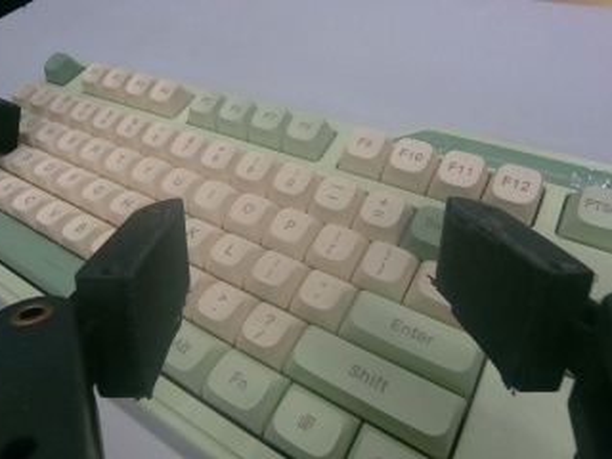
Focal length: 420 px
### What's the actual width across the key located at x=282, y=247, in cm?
1.7 centimeters or so.

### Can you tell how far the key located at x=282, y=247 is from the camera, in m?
Its depth is about 0.153 meters.

